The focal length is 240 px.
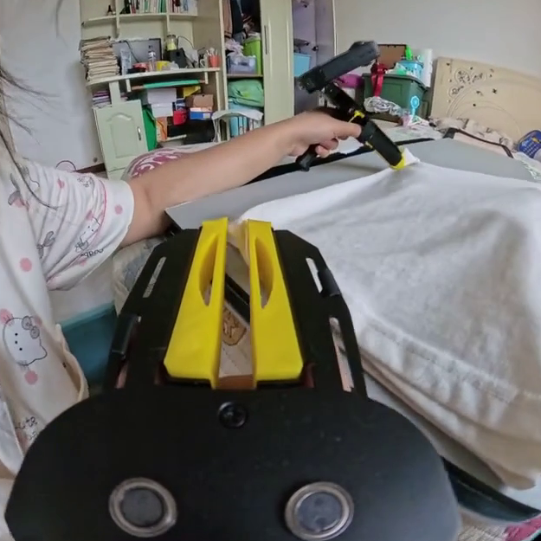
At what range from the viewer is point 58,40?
72.33 inches

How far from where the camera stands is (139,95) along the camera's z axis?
307.5 cm

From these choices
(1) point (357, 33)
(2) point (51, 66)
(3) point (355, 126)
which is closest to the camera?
(3) point (355, 126)

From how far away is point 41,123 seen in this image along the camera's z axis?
2602mm

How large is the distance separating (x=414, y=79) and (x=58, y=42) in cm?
613.4

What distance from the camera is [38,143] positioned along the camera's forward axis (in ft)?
9.075

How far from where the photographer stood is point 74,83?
2559 mm

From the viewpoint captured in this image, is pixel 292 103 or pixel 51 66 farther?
pixel 292 103

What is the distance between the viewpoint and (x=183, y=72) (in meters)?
2.921

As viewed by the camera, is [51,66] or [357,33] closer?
[51,66]

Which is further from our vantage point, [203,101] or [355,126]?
[203,101]

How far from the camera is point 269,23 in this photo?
3.074m

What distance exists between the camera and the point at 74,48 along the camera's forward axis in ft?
6.949

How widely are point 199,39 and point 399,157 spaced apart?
5032mm

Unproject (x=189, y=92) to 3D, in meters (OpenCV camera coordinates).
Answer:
(-1.466, -3.334, 3.598)

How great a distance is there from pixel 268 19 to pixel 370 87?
2350 mm

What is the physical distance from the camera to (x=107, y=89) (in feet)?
8.358

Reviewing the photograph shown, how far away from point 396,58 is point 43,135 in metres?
6.763

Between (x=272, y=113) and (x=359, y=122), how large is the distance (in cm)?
467.3

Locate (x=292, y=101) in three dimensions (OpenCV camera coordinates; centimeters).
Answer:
(57.8, -354.5, 440.4)

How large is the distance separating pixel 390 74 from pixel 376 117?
0.835 metres

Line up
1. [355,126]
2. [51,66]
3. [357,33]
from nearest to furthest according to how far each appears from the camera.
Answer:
[355,126], [51,66], [357,33]

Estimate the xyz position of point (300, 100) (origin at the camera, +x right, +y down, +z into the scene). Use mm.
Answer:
(820, -3792, 4683)
